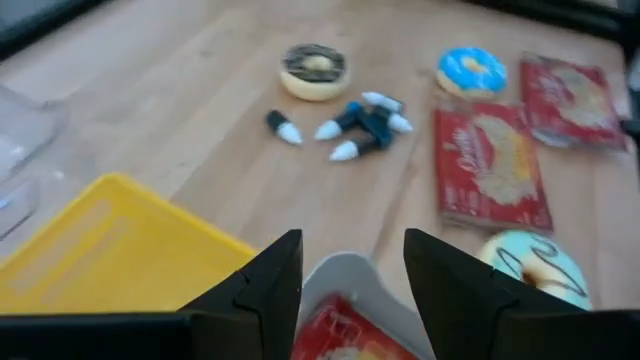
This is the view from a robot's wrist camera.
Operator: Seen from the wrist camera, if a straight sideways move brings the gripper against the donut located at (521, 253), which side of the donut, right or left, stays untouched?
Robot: Right.
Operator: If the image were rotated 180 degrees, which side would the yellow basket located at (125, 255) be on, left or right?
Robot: Right.
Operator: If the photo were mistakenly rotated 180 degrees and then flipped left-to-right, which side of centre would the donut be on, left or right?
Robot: Right.
